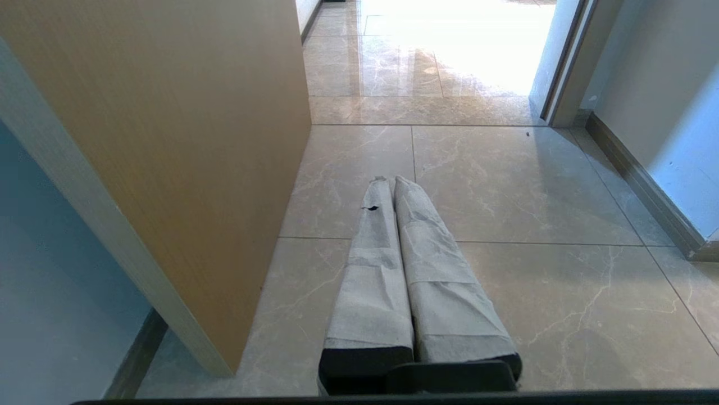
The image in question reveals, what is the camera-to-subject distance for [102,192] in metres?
0.402

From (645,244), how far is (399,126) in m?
0.884

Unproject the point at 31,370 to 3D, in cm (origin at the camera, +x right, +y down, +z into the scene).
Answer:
(-48.2, 23.8, 53.7)

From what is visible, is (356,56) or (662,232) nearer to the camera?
(662,232)

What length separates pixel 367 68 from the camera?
1.886 m

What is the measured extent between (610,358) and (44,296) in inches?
40.91

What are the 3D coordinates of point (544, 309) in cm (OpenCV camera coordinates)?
(42.7, 23.5, 84.5)

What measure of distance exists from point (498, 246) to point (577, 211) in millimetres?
297

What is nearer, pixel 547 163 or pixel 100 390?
pixel 100 390

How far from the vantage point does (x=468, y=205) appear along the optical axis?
1.113m

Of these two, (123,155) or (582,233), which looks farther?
(582,233)

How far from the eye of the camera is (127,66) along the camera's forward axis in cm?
42.3

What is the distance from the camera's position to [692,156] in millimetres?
932

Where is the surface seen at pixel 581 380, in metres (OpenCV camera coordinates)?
(0.442, 0.344, 0.727)

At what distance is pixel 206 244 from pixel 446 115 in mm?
1172

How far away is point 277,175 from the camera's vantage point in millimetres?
1021

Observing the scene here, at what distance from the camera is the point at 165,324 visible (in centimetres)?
83.7

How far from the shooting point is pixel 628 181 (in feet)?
3.784

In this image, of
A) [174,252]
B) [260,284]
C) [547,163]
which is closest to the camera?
[174,252]

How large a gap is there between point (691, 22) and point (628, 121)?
0.299 meters

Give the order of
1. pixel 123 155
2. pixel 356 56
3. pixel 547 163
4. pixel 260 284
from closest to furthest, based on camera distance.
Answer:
pixel 123 155 → pixel 260 284 → pixel 547 163 → pixel 356 56

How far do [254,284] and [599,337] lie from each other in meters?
0.775

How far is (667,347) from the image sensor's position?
30.33 inches
